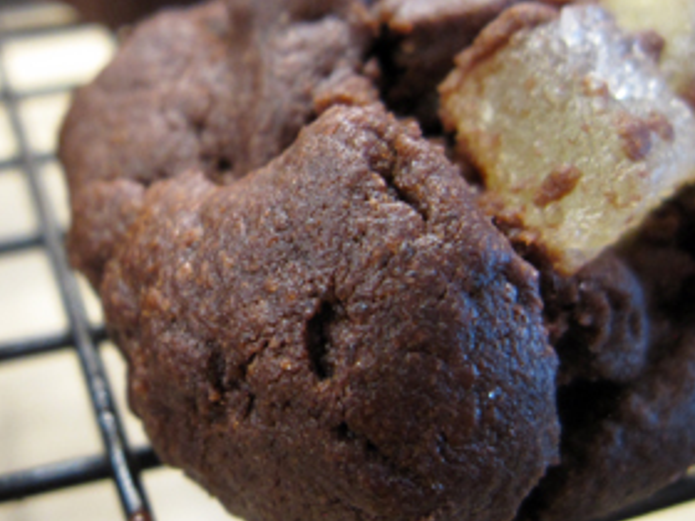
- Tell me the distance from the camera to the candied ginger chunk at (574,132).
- 7.4cm
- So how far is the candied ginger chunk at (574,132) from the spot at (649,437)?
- 2.0cm
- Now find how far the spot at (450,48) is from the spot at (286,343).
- 2.3cm
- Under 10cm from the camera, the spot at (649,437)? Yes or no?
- yes
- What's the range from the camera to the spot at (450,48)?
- 8.2cm
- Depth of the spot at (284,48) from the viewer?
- 8.4cm
